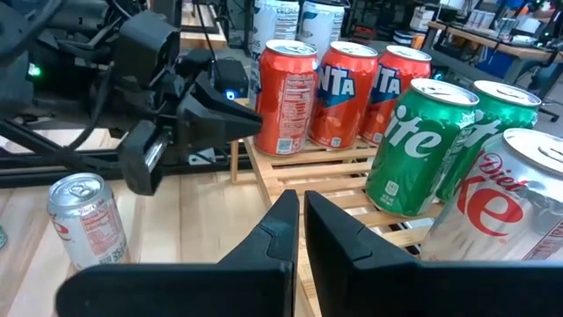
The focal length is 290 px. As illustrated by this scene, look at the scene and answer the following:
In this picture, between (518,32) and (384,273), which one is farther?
(518,32)

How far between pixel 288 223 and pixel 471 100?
217 millimetres

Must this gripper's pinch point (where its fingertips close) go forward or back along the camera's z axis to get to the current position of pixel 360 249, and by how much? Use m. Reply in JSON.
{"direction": "back", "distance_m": 0.046}

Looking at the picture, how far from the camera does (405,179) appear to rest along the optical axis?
25.0 cm

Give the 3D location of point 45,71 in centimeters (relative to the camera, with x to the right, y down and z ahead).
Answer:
(-17.4, -6.2, 21.0)

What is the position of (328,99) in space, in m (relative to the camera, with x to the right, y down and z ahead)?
(0.056, -0.064, 0.329)

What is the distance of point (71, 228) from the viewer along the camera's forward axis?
1.024ft

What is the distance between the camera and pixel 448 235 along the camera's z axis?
205mm

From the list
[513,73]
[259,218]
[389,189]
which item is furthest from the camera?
[513,73]

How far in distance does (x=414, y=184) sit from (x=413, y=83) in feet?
0.285

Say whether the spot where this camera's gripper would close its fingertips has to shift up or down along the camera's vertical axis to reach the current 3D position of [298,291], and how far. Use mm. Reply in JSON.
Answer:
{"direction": "down", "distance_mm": 84}

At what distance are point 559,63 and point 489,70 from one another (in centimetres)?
51.6

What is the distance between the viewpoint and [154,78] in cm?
25.1

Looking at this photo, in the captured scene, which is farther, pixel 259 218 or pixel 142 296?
pixel 259 218

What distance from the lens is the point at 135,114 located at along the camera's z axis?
9.94 inches

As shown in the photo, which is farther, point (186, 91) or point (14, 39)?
point (186, 91)

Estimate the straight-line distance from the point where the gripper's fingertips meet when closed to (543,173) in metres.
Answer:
0.140

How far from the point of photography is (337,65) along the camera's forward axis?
30.8cm

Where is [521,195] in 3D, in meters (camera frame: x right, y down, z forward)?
(0.136, 0.022, 0.159)

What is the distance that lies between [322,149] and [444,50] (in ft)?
12.575

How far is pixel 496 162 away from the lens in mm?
172

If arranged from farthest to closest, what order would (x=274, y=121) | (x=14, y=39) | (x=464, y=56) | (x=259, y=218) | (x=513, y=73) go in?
(x=464, y=56) → (x=513, y=73) → (x=259, y=218) → (x=274, y=121) → (x=14, y=39)

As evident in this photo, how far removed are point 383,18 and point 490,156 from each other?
227.30 inches

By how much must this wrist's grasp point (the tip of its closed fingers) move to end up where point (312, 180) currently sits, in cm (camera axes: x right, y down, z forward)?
(2.7, 0.9, 21.5)

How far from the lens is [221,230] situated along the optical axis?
1.480 feet

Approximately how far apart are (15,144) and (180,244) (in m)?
0.419

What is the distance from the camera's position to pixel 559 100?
3.556 meters
